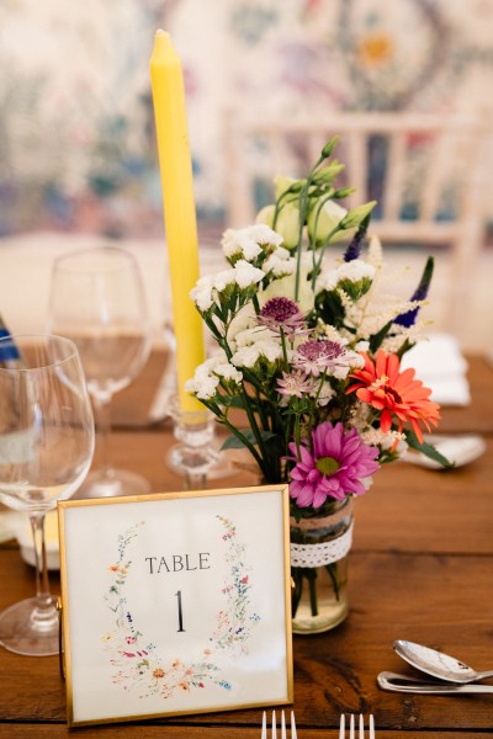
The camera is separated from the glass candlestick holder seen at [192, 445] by 1.035 m.
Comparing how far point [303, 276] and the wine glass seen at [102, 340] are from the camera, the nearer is point [303, 276].
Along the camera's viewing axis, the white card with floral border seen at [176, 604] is 0.908 m out.
